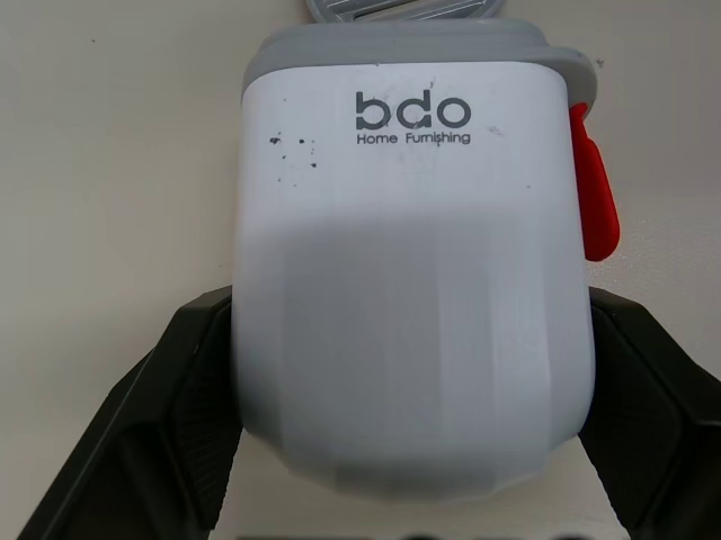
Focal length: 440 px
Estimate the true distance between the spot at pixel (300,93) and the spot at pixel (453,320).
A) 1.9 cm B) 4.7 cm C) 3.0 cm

B

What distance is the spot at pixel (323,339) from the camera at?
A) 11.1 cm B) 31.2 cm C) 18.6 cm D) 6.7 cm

D

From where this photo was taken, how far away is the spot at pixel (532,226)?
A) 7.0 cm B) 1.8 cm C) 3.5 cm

A

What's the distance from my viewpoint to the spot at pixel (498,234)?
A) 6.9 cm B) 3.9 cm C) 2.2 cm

A

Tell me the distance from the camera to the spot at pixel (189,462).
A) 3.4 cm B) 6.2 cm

B

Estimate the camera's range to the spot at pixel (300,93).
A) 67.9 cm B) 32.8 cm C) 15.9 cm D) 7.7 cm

D

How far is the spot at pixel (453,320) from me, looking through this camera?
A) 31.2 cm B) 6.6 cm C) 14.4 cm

B

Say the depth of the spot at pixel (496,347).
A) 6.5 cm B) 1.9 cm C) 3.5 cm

A

